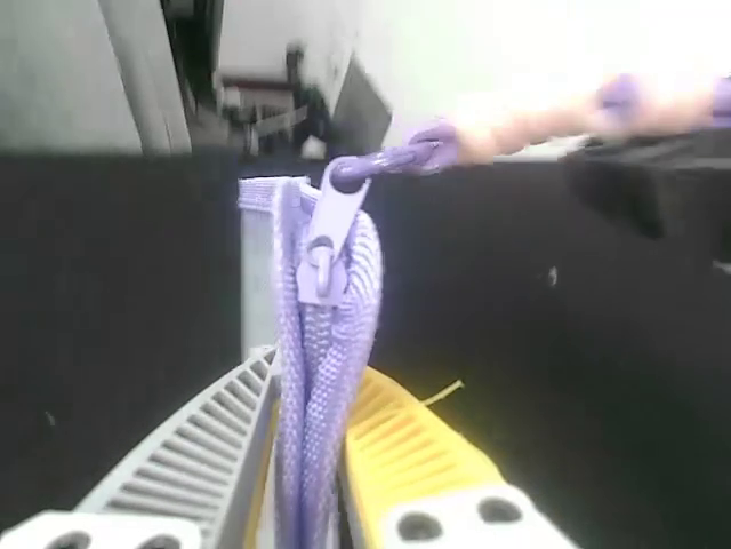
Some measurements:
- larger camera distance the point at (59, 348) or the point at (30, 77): The point at (30, 77)
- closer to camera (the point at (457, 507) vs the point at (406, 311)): The point at (457, 507)
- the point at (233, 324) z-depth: 36.6 centimeters
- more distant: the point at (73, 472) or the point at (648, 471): The point at (648, 471)
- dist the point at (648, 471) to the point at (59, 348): 40.2 centimeters
